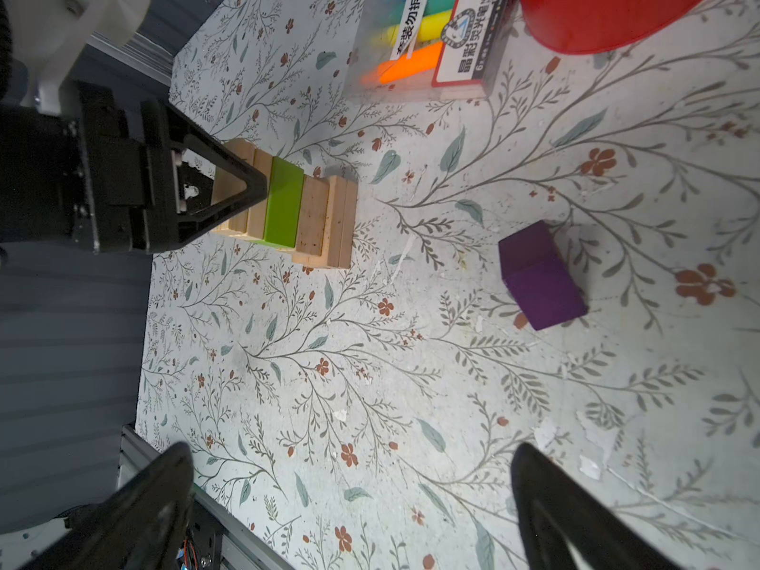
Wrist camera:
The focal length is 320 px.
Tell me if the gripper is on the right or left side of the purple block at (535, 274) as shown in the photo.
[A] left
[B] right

[A]

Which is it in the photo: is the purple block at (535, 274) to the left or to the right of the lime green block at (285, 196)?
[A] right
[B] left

[A]

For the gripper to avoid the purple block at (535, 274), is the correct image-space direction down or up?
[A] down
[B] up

[A]

